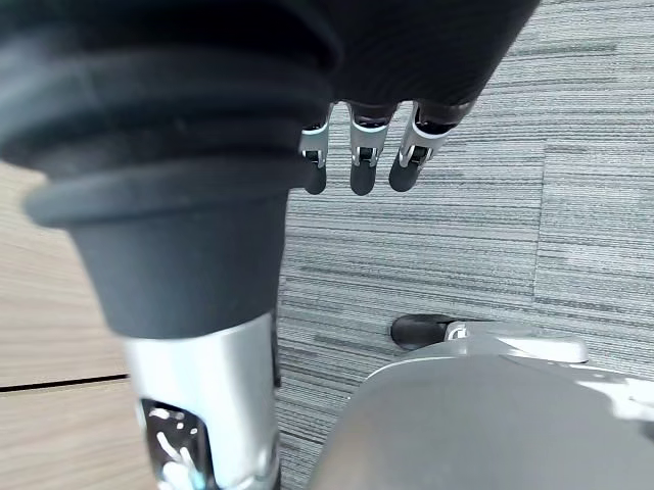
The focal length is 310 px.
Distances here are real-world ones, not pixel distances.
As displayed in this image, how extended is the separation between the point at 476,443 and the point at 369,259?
56.2 centimetres

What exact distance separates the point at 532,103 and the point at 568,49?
140mm

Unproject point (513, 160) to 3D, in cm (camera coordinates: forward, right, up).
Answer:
(60.3, 38.7, 19.0)

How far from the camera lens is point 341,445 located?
0.429 ft

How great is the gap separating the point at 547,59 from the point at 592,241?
391mm

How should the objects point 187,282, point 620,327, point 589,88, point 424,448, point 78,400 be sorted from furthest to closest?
point 589,88, point 620,327, point 78,400, point 424,448, point 187,282

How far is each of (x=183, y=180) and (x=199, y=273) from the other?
16 millimetres

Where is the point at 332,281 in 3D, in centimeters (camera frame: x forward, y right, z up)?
(66.5, 3.5, -5.1)

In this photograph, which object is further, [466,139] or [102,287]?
[466,139]

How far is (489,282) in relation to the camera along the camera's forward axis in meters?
0.568

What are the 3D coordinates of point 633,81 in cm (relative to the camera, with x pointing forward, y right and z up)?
(56.3, 60.4, 33.6)

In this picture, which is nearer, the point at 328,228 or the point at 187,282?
the point at 187,282

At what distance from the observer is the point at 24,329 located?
33.0cm

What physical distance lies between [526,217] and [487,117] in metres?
0.228

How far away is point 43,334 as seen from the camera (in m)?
0.349

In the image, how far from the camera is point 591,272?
0.521 meters

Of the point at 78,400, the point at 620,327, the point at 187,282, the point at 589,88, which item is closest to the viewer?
the point at 187,282

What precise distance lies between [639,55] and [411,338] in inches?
27.85

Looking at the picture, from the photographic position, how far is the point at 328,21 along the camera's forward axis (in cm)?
5.1

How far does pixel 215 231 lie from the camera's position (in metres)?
0.052

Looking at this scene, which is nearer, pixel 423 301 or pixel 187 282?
pixel 187 282

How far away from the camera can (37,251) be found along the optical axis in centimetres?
33.5

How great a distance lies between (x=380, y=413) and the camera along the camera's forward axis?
115 mm
